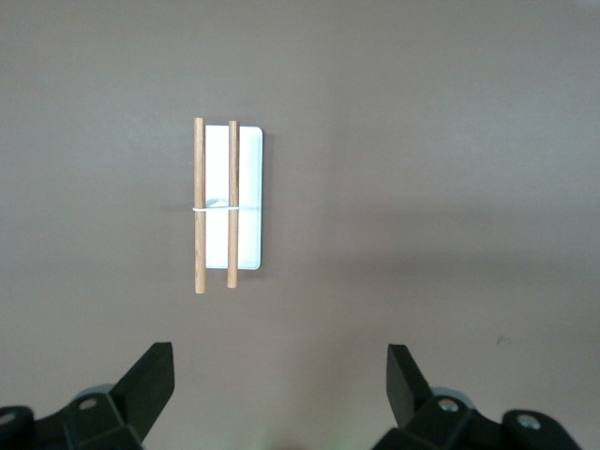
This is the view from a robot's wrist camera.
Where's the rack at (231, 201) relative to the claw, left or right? Left for the rack at (231, 201).
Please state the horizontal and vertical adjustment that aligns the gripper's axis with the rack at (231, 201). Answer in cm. Move 9.3 cm left and 7.1 cm up.
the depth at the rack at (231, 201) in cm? About 52.0 cm from the camera.
